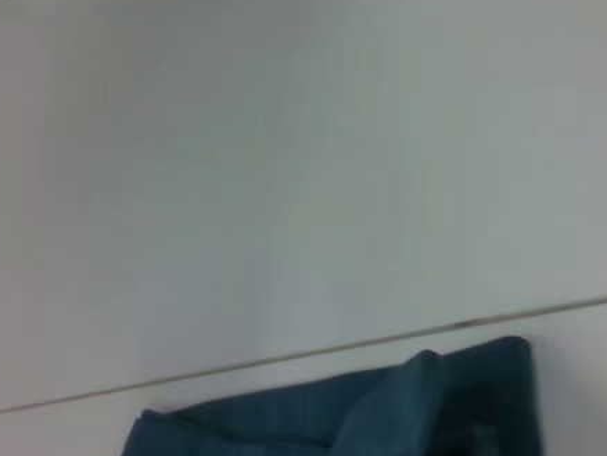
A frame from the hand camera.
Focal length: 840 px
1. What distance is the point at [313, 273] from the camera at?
519 millimetres
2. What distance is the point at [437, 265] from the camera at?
466 millimetres
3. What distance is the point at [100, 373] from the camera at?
596 millimetres
